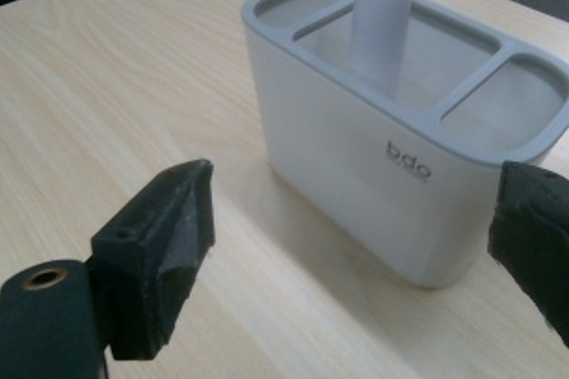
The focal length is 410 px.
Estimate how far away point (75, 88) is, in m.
0.326
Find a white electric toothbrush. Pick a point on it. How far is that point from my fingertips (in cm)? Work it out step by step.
Where the fingertips would meet: pixel (347, 179), depth ~ 11.2 cm
White electric toothbrush: pixel (380, 15), depth ~ 15.6 cm
Forward = object depth - fingertip depth = 15.6 - 11.2 = 4.4 cm
Right of the fingertips ~ 1.6 cm
Down from the fingertips ~ -6.1 cm
Straight-line distance = sqrt(forward**2 + right**2 + down**2) = sqrt(4.4**2 + 1.6**2 + (-6.1)**2) = 7.7 cm
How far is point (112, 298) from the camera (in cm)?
6.5
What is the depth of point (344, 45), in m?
0.205
